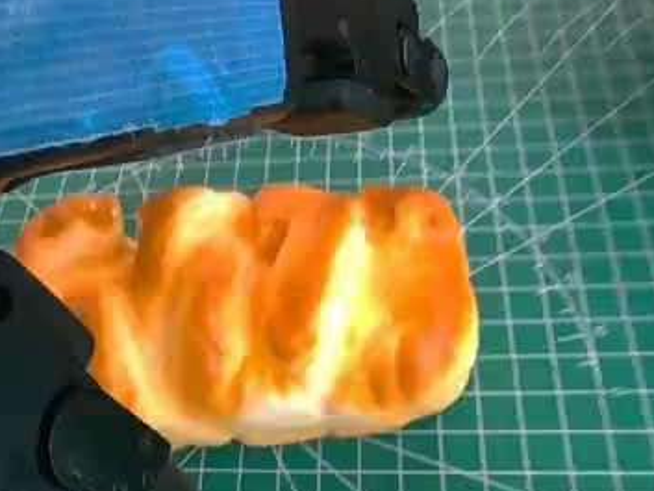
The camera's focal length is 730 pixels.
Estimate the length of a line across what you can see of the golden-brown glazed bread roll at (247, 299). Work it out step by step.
Real size: about 5.9 cm
Edge pixels: (245, 196), (250, 444)
Apparent size = sqrt((250 - 245)^2 + (444 - 196)^2) = 248 px
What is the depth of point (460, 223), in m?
0.209
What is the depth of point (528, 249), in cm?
20.1
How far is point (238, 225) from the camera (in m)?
0.170
